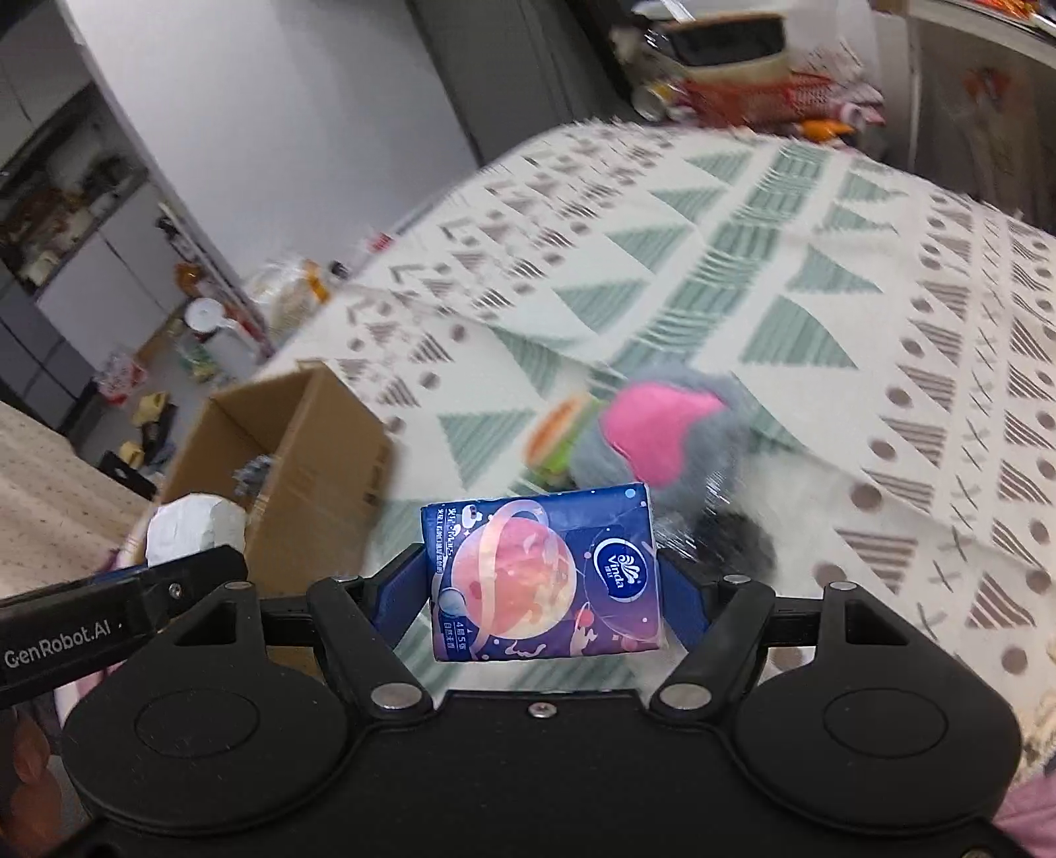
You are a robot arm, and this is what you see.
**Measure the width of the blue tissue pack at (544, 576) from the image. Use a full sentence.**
Width-wise, the blue tissue pack at (544, 576) comes in at 6.0 centimeters.

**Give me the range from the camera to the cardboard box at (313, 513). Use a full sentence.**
Looking through the camera, the cardboard box at (313, 513) is about 27.1 centimeters away.

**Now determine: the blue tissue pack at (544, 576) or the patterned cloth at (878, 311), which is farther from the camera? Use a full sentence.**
In this photo, of the blue tissue pack at (544, 576) and the patterned cloth at (878, 311), the more distant one is the patterned cloth.

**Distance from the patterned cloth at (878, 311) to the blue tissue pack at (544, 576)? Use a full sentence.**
In the real scene, the blue tissue pack at (544, 576) and the patterned cloth at (878, 311) are separated by 30.9 centimeters, point to point.

